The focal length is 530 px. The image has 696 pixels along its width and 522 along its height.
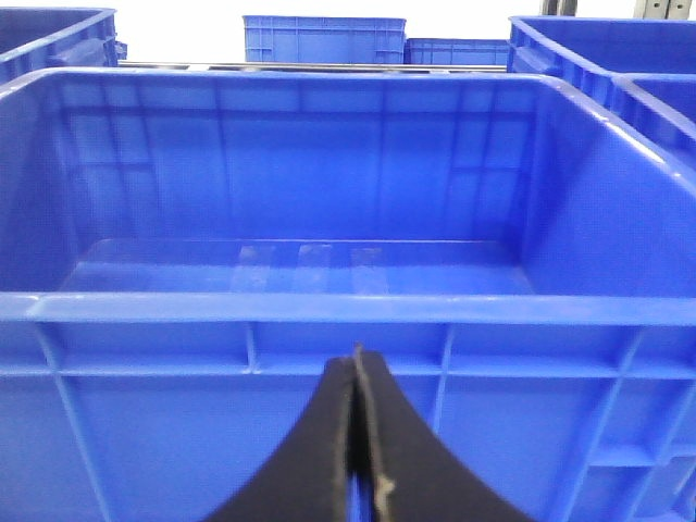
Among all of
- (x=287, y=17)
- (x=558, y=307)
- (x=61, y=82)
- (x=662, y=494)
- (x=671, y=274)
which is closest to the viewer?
(x=558, y=307)

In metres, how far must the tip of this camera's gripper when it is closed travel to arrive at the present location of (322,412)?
0.030

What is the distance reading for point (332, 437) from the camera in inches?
3.20

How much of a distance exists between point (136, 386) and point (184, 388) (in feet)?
0.053

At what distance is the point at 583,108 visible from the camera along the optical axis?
1.174ft

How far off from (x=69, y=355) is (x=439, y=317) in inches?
4.80

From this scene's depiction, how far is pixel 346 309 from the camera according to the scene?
16.7 centimetres

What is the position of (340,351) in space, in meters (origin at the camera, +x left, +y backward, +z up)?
(0.004, -0.179, -0.034)

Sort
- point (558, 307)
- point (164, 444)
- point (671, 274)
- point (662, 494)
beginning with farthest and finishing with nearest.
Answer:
point (671, 274) → point (662, 494) → point (164, 444) → point (558, 307)

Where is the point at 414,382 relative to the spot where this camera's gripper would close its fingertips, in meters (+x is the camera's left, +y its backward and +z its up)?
(-0.021, -0.068, -0.014)

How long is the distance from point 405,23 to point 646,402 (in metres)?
1.102

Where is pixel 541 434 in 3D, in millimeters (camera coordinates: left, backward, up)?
(-71, -203, -70)

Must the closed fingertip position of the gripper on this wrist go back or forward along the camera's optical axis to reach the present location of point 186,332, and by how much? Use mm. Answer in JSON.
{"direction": "forward", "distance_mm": 56}

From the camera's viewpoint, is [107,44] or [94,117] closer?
[94,117]

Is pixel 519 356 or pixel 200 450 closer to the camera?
pixel 519 356

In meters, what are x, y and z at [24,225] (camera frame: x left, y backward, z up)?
(0.237, -0.388, 0.017)

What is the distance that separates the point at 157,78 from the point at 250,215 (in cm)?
13.4

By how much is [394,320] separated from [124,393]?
10.0 centimetres

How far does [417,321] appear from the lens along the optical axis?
164 mm

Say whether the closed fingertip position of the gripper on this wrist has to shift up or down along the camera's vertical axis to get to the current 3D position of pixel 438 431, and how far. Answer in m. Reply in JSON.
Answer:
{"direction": "down", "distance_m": 0.035}

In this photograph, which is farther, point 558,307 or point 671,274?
point 671,274

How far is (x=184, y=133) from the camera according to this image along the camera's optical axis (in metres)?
0.442

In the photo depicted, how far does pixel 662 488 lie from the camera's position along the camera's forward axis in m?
0.224

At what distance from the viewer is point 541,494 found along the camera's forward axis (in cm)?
22.5

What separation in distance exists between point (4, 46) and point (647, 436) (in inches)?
31.70

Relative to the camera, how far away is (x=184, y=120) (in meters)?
0.437

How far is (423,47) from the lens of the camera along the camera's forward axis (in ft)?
4.203
